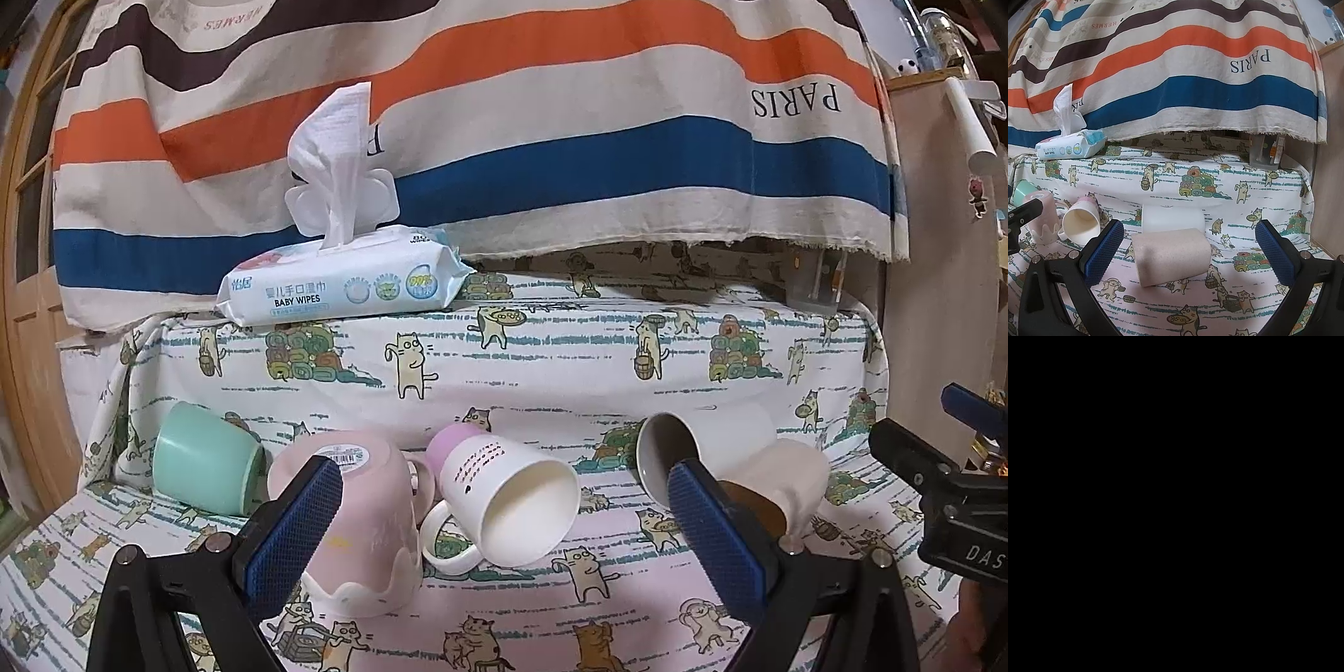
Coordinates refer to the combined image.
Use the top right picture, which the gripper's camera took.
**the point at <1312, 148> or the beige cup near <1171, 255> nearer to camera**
The beige cup near <1171, 255>.

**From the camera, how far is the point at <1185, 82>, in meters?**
About 0.271 meters.

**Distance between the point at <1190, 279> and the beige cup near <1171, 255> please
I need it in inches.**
About 2.6 inches.

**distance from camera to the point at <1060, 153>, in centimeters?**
About 32.5 centimeters.

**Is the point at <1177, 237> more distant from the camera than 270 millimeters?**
No.

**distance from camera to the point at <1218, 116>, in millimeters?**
About 319 millimeters.

